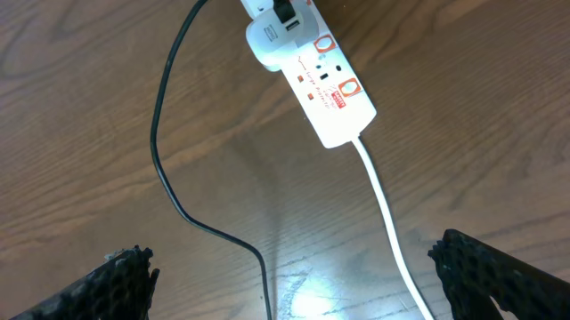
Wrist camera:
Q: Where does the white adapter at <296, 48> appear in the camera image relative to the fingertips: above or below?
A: above
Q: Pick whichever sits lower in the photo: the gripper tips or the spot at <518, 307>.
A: the spot at <518, 307>
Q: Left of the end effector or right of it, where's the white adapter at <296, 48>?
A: right
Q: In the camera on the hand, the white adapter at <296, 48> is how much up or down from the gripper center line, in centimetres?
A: up 5.3
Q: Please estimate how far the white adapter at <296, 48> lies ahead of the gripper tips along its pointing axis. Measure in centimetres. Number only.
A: 22.3
